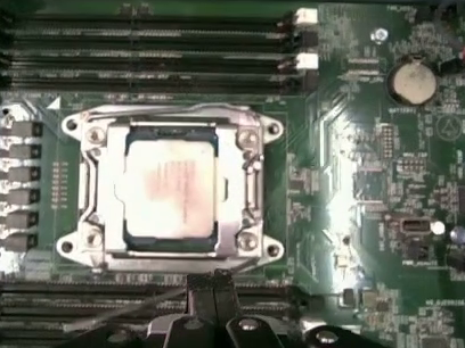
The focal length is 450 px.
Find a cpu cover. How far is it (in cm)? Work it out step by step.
Location: (250, 185)
Endpoints: (78, 189), (262, 187)
Apparent span = sqrt((262 - 78)^2 + (189 - 187)^2) = 184 px
True span: about 8.3 cm
Distance = focal length * true span / apparent span = 450 * 8.3 / 184 = 20.3 cm
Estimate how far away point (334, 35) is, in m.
0.22
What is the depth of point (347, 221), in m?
0.21
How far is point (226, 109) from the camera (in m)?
0.21
